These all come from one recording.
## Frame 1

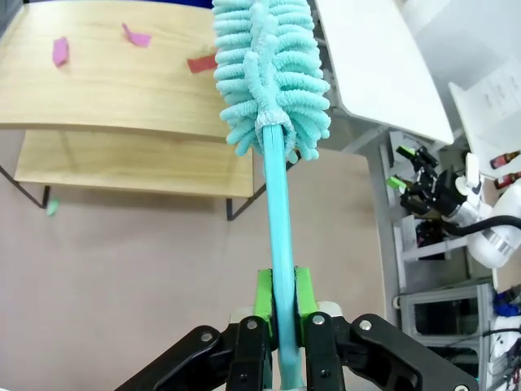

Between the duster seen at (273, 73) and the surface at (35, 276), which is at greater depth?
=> the surface at (35, 276)
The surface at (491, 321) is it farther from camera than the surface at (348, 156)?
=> yes
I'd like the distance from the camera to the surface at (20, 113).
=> Maybe 0.213 m.
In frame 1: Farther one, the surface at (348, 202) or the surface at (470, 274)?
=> The surface at (470, 274), by depth.
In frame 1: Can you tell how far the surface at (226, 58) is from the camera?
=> That's 0.135 m.
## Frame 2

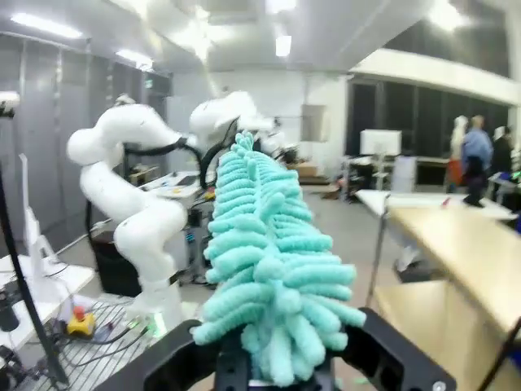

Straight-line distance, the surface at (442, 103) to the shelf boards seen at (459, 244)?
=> About 6.331 m, straight-line.
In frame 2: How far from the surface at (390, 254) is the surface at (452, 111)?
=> Close to 4.254 m.
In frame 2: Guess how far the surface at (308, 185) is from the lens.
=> Roughly 2.196 m from the viewpoint.
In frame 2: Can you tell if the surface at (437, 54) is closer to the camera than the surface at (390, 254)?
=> no
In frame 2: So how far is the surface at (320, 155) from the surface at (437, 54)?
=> I'd say 3.255 m.
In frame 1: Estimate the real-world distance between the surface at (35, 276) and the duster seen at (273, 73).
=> Just about 0.581 m.
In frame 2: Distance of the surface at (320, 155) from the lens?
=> Roughly 5.948 m.
